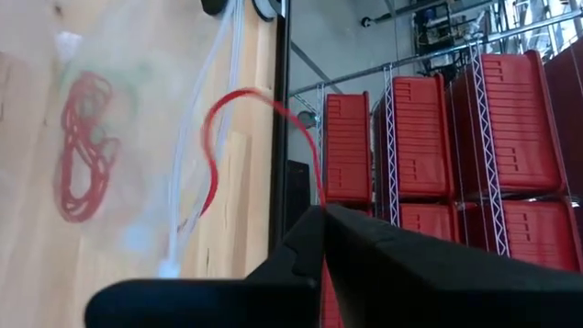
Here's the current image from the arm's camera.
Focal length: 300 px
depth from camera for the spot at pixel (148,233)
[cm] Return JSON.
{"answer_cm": 31}
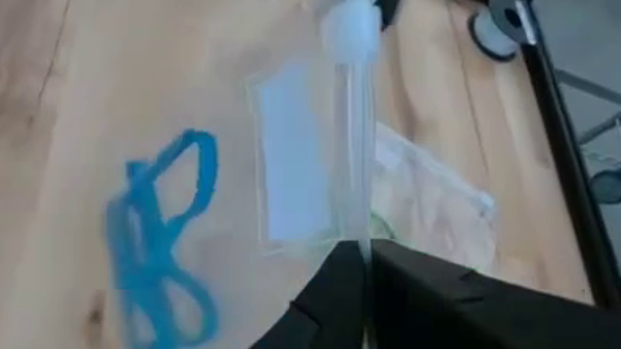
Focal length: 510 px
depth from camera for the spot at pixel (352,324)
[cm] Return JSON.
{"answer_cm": 6}
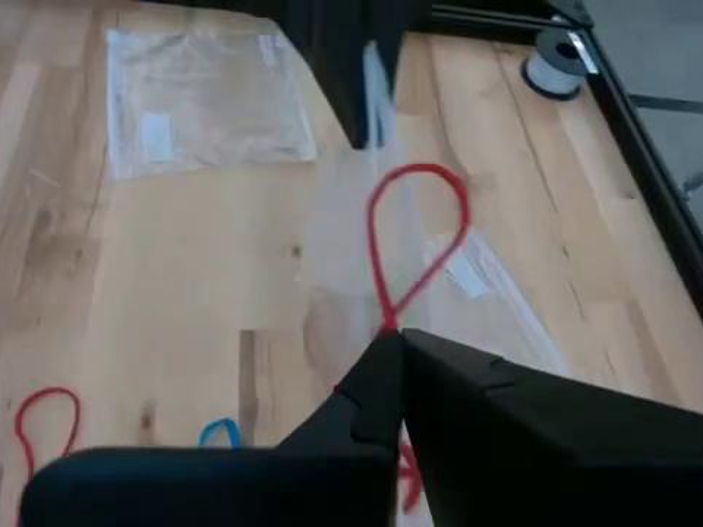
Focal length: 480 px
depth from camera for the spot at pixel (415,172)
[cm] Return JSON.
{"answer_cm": 40}
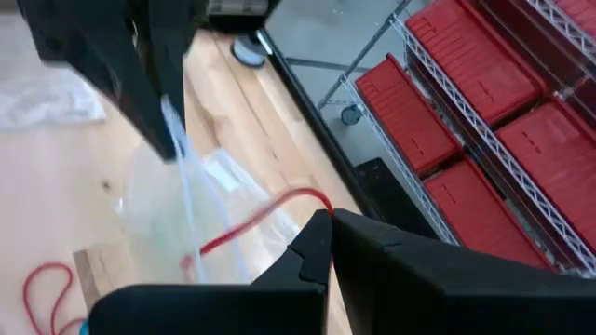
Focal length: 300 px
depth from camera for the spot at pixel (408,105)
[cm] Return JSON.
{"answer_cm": 133}
